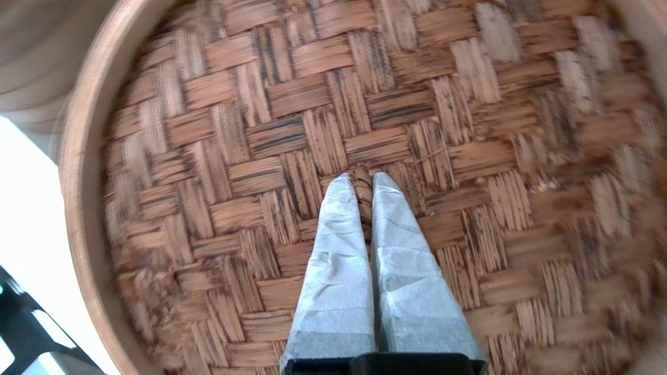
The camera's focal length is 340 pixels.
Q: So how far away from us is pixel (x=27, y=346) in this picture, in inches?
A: Pixel (x=27, y=346) sits about 16 inches away.
